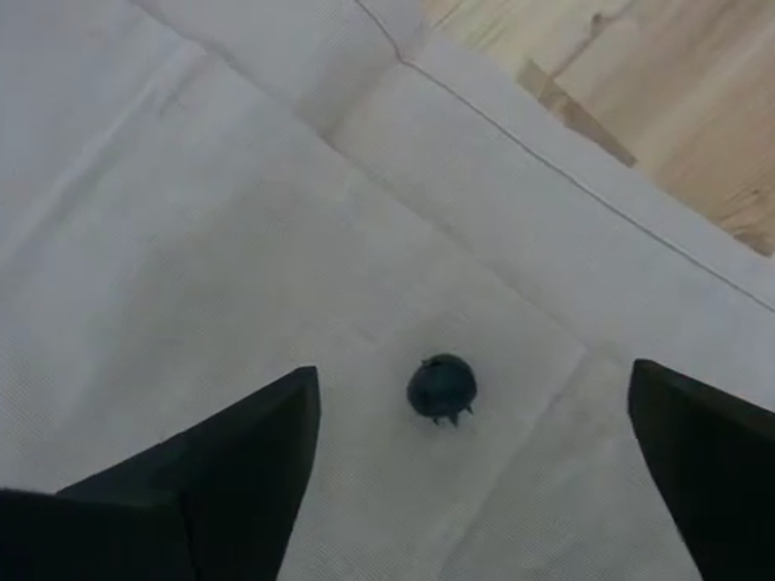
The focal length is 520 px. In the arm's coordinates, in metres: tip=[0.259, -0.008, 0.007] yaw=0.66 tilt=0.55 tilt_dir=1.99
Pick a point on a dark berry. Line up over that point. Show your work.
Dark berry: pixel (443, 388)
Where the gripper would land: (462, 387)
Error right in the picture ~ -0.005 m
Error up in the picture ~ 0.000 m
Picture right, in the arm's axes = (cos(yaw), sin(yaw)) = (cos(0.66), sin(0.66)) = (0.790, 0.613)
Picture up, in the arm's axes = (-sin(yaw), cos(yaw)) = (-0.613, 0.790)
Move = error right * picture right + error up * picture up = -0.005 * (0.790, 0.613) + 0.000 * (-0.613, 0.790) = (-0.004, -0.003) m
Goal = tip + move = (0.259, -0.008) + (-0.004, -0.003) = (0.255, -0.011) m
Length of the move = sqrt((-0.004)**2 + (-0.003)**2) = 0.005 m
Lined up before the move (within 0.02 m)? 0.005 < 0.02, so yes
